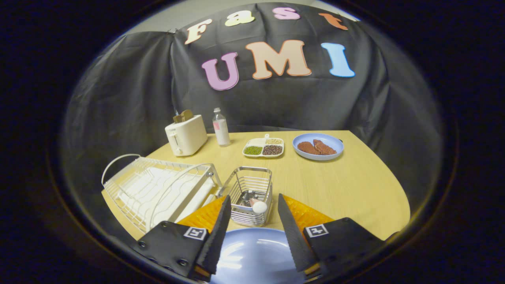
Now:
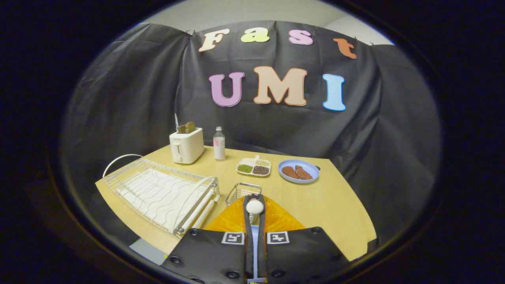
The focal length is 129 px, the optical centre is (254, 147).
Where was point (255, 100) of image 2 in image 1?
[255, 76]
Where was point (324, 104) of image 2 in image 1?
[331, 71]
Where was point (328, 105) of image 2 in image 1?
[336, 72]
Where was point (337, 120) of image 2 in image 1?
[350, 87]
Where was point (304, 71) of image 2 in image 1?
[300, 42]
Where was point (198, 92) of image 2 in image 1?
[193, 81]
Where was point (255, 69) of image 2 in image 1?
[247, 46]
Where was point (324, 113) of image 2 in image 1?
[333, 80]
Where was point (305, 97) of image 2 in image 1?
[309, 66]
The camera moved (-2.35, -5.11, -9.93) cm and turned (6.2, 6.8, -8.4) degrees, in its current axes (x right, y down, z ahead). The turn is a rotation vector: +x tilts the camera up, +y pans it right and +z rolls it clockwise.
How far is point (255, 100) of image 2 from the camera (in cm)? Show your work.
Same point in image 1: (255, 76)
Lens distortion: too large to triangulate
Estimated depth ≈ 85.3 cm
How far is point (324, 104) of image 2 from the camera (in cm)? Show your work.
Same point in image 1: (331, 71)
Lens distortion: too large to triangulate
Estimated depth ≈ 74.5 cm
